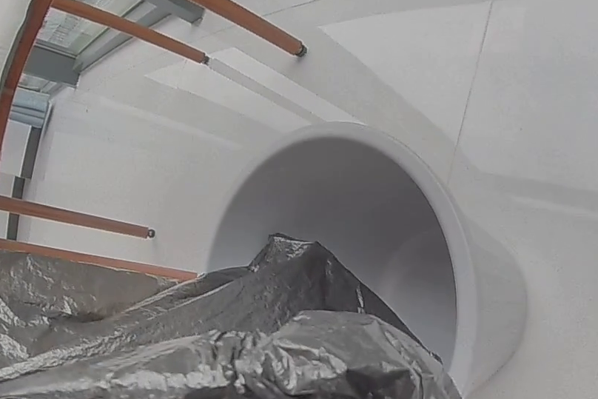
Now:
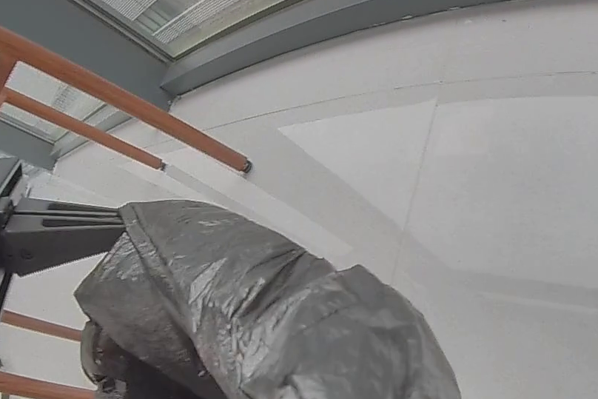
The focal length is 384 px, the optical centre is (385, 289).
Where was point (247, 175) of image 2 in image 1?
[302, 61]
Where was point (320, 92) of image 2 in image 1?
out of view
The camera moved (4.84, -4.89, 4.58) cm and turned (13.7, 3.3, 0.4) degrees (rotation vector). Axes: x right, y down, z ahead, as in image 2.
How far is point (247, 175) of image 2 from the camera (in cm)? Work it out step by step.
Match in image 1: (302, 61)
Lens distortion: too large to triangulate
Estimated depth ≈ 58.9 cm
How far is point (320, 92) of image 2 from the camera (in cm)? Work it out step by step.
Match in image 1: out of view, so can't triangulate
Estimated depth ≈ 55.3 cm
